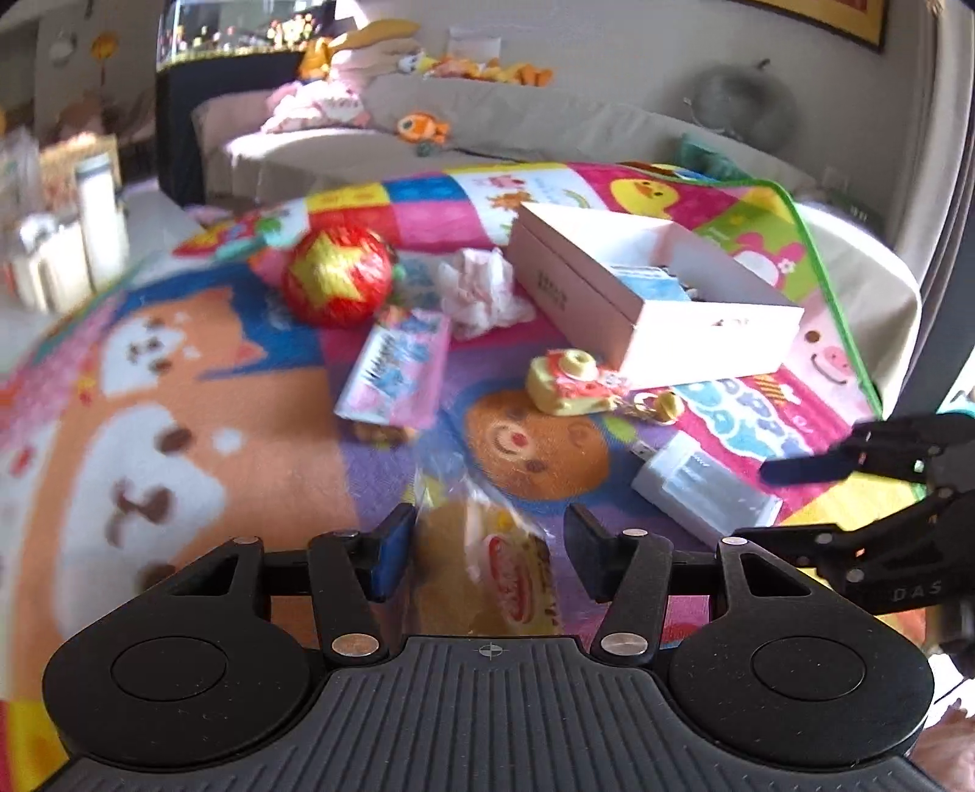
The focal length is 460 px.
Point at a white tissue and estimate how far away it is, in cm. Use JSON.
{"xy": [475, 284], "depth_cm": 29.0}
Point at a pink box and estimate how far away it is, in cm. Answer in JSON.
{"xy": [563, 254], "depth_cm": 32.3}
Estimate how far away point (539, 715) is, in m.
0.047
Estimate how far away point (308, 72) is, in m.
1.640
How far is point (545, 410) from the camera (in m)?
0.264
